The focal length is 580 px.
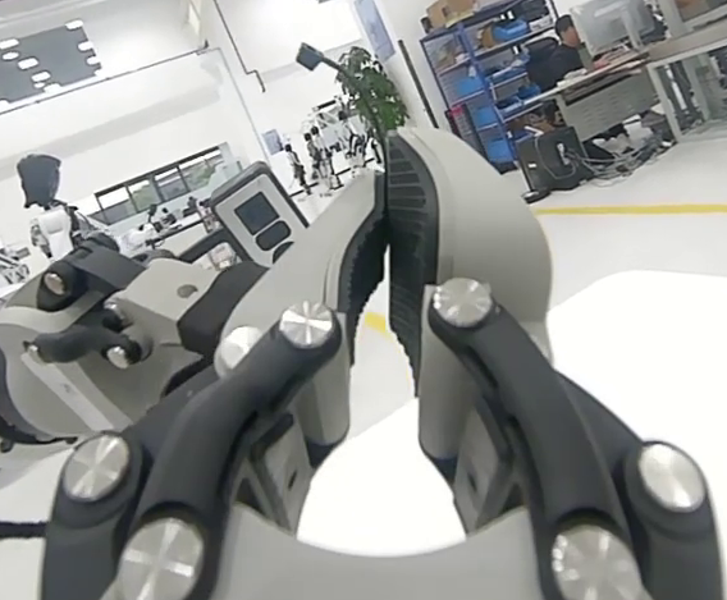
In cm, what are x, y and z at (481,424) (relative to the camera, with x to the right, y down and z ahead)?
(1.7, 1.7, 8.8)

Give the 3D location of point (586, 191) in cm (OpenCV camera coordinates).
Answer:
(148.4, -74.4, 366.6)

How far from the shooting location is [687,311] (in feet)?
2.014

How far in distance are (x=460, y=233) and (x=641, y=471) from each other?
45 millimetres

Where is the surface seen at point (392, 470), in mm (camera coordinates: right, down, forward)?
(30, 156, 613)

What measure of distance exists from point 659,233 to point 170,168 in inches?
216.61

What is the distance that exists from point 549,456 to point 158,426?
50mm

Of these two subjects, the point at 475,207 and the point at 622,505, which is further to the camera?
the point at 475,207

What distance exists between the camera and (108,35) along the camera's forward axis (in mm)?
6435

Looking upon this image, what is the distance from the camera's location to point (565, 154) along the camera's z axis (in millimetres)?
3900

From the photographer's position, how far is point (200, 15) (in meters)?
6.364

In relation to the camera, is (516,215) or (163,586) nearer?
(163,586)

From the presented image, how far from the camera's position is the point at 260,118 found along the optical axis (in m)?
6.601

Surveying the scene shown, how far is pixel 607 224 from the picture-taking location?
9.858ft

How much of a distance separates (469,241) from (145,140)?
23.855ft

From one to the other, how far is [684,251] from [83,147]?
640.3 cm

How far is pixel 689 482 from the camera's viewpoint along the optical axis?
0.071 metres

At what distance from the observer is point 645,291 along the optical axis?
690 millimetres

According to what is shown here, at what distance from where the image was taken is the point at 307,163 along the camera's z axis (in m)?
6.511

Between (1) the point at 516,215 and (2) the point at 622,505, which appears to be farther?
(1) the point at 516,215

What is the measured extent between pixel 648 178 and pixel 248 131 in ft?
15.846
